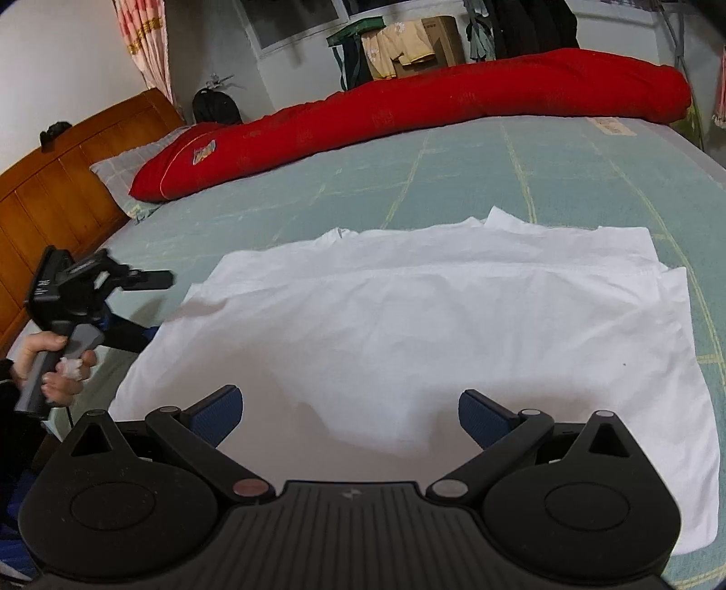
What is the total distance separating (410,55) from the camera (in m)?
1.269

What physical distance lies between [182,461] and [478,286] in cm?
21.7

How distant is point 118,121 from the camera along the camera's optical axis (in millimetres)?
1042

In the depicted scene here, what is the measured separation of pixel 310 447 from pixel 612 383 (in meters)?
0.180

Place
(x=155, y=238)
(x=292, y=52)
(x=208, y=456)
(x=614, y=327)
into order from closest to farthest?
(x=208, y=456) < (x=614, y=327) < (x=155, y=238) < (x=292, y=52)

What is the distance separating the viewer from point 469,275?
9.47 inches

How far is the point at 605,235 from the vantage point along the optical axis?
216 mm

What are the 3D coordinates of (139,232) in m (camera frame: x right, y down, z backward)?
(-0.639, -0.234, -0.834)

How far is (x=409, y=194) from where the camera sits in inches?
16.05

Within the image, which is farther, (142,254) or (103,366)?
(142,254)

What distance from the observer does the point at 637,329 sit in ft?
0.511

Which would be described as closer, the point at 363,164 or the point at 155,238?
the point at 363,164

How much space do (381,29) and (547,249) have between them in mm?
1697

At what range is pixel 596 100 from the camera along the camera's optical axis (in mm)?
466

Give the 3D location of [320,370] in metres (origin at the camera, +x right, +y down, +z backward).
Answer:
(-0.023, 0.041, -0.227)

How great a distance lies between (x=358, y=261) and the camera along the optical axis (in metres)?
0.308

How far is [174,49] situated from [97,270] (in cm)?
202.6

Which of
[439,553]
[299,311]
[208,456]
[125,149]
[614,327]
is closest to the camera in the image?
[439,553]

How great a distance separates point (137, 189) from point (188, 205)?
0.447 meters

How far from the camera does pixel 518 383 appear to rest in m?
0.168

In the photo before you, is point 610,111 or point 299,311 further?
point 610,111

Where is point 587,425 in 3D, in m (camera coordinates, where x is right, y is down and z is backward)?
(0.063, 0.031, -0.071)

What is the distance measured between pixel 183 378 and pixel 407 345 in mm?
198
